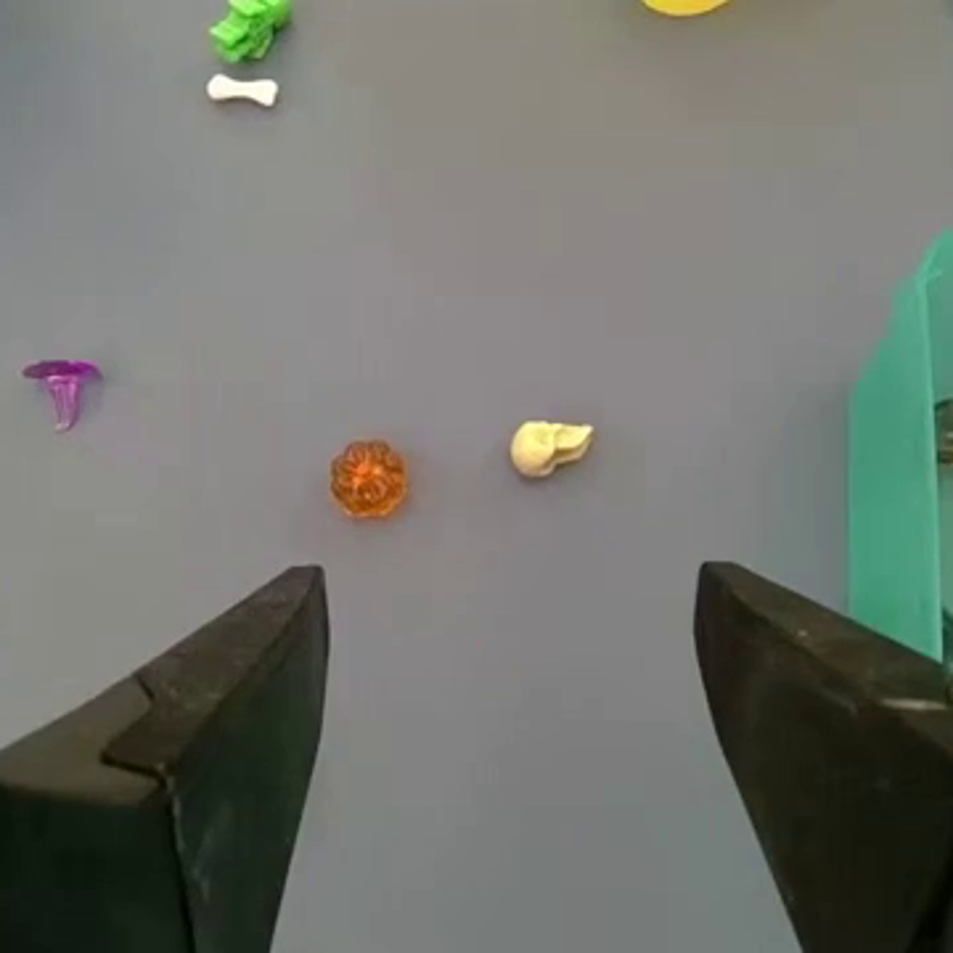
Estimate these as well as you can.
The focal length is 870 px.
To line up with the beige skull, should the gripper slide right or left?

right

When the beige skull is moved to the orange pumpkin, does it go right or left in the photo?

left

